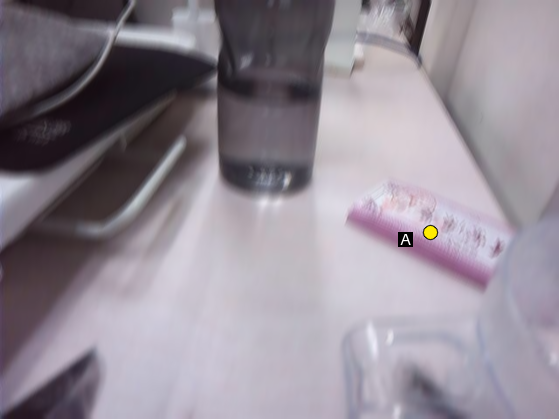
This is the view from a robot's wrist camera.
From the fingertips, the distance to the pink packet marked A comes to 17.7 centimetres.
